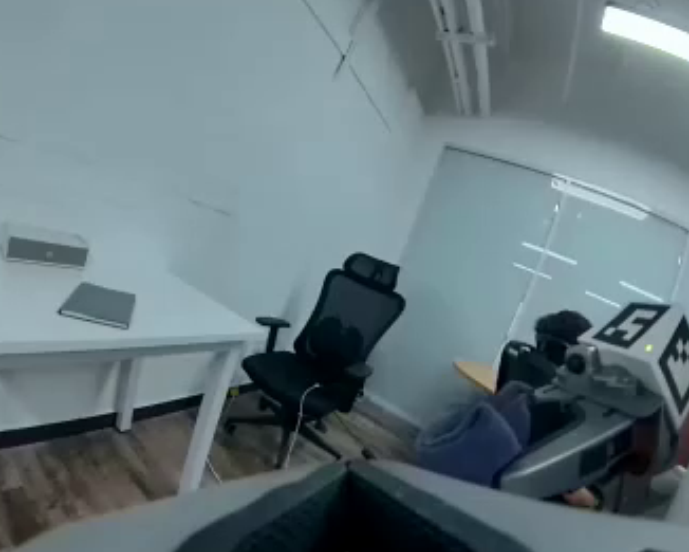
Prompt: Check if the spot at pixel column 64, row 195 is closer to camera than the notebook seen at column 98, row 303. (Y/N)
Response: N

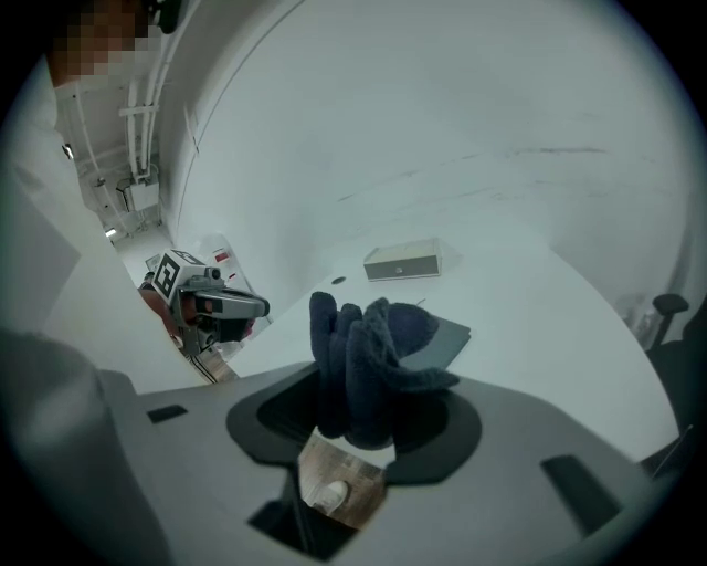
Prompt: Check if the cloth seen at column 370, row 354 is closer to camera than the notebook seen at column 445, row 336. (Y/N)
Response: Y

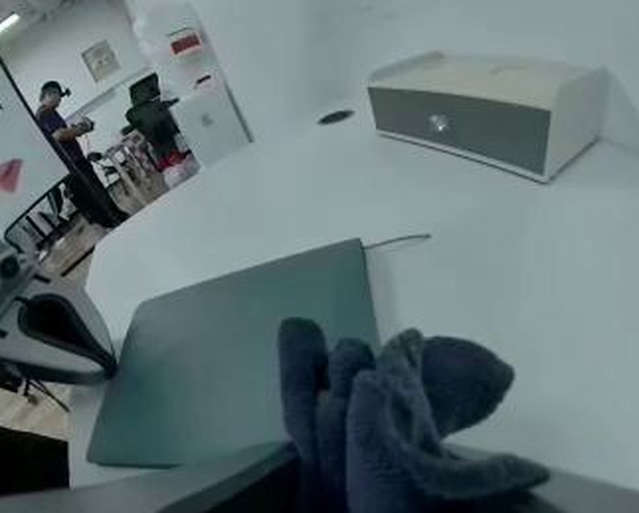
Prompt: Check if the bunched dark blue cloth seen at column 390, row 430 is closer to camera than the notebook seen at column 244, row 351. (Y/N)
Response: Y

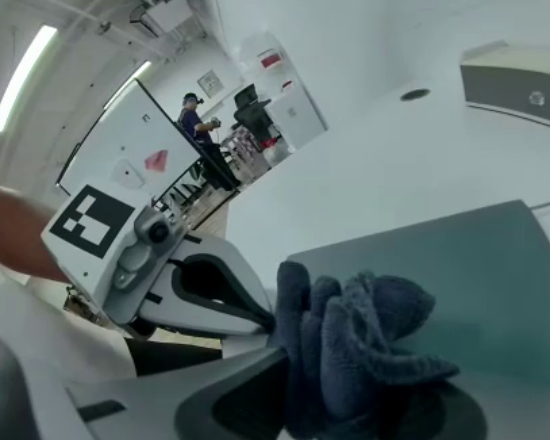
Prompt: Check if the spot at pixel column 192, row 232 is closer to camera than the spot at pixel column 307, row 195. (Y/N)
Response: Y

